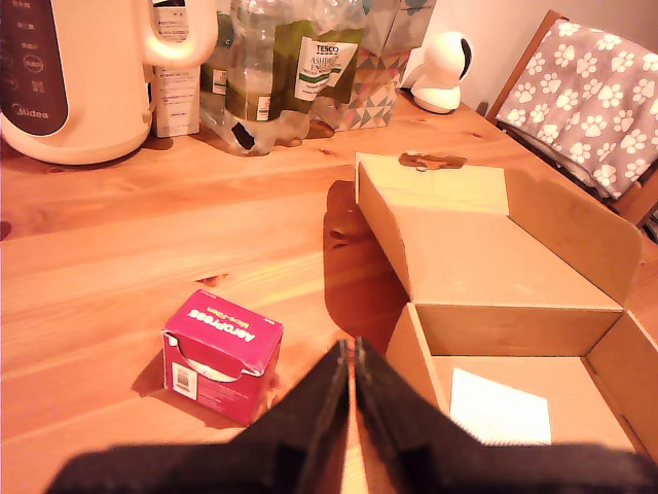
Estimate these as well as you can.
<question>I need the actual distance from the paw-print cloth at (596, 98) to the cardboard box at (535, 279), not the on-screen one.
A: 213 cm
B: 124 cm
C: 42 cm
D: 72 cm</question>
<answer>D</answer>
<question>Based on this photo, what's the distance between pixel (232, 95) and pixel (610, 369)?
A: 66 cm
B: 47 cm</question>
<answer>B</answer>
<question>What's the camera's distance to pixel (399, 294)?
A: 94 cm
B: 44 cm</question>
<answer>B</answer>
<question>Does pixel (232, 95) lie farther from the camera than the paw-print cloth at (596, 98)?
A: Yes
B: No</question>
<answer>B</answer>
<question>Can you estimate how far pixel (476, 209) is from pixel (183, 192)?
A: 18 cm
B: 34 cm</question>
<answer>B</answer>
<question>If I'm looking through this camera, how far away is the cardboard box at (535, 279)?
A: 45 cm
B: 27 cm</question>
<answer>A</answer>
<question>How much distance separates the camera from pixel (616, 98)?
A: 95 cm
B: 46 cm</question>
<answer>A</answer>
